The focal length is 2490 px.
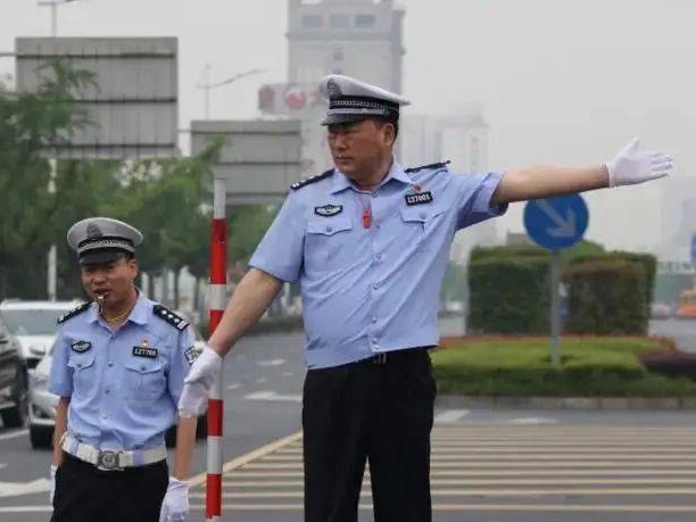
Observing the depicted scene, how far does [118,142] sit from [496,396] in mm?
16374

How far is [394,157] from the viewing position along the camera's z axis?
24.1 ft

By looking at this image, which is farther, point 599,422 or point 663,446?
point 599,422

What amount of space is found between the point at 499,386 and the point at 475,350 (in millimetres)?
7451

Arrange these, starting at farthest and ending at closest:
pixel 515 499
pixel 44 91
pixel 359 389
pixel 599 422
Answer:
pixel 44 91 > pixel 599 422 > pixel 515 499 > pixel 359 389

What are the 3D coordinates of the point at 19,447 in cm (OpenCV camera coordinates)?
(-350, 199, 2646)

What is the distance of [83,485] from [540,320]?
56.8 meters

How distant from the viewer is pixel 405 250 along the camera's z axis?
724 cm

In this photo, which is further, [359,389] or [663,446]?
[663,446]

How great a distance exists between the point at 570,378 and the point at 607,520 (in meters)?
21.2

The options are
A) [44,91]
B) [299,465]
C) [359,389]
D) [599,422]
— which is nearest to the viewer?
[359,389]

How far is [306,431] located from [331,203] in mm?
667

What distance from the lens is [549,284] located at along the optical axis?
6505 centimetres

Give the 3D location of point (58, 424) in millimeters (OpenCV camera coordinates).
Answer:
(-937, 530, 8040)

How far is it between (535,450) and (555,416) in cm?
872

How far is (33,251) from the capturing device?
61.3m

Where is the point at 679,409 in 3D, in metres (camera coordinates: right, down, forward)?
(4.86, 2.19, 36.69)

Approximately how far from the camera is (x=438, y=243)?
287 inches

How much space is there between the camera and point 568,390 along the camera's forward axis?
125 feet

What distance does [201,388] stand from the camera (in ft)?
23.5

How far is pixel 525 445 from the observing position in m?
26.9

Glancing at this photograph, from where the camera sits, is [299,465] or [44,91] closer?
[299,465]
